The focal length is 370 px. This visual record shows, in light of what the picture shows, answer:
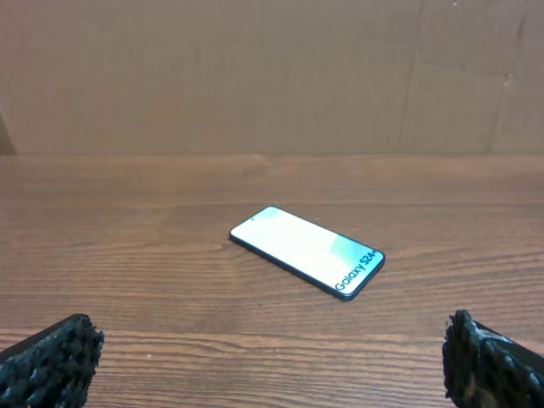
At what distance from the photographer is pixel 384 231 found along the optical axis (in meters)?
0.423

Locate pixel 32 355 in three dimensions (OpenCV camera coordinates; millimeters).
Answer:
(-47, 30, 72)

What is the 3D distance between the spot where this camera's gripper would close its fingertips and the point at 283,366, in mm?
203

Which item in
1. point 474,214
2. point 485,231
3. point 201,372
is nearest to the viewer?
point 201,372

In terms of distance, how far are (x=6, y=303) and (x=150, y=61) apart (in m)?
0.384

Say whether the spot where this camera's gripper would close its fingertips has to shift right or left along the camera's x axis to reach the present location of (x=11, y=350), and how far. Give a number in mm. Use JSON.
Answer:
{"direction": "left", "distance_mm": 51}

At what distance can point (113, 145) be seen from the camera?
2.081 feet

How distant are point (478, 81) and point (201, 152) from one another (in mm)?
449

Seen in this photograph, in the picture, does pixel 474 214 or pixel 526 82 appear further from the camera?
pixel 526 82

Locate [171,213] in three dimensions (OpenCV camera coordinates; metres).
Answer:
(-0.129, 0.012, 0.476)

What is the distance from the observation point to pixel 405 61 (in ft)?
1.766

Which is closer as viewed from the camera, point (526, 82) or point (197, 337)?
point (197, 337)

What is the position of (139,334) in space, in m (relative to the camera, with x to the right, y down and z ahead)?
(-0.110, 0.109, 0.306)

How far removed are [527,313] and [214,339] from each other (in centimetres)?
26.9

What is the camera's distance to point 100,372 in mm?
277

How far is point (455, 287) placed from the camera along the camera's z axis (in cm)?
34.4

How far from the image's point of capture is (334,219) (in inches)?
17.74

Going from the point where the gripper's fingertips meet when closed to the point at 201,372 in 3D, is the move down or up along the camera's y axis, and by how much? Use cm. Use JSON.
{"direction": "down", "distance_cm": 9.2}

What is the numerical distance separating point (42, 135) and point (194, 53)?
1.016 ft

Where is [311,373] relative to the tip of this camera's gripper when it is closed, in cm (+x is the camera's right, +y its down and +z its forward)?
(2.9, 9.2, 17.7)

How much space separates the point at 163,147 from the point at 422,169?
423 millimetres

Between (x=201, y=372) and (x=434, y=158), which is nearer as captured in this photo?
(x=201, y=372)

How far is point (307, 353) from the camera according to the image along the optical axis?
0.288m

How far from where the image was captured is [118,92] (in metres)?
0.588

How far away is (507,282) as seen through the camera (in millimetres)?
345

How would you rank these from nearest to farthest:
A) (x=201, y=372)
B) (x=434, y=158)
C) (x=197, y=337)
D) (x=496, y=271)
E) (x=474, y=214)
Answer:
(x=201, y=372)
(x=197, y=337)
(x=496, y=271)
(x=474, y=214)
(x=434, y=158)

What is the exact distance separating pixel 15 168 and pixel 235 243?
1.482 feet
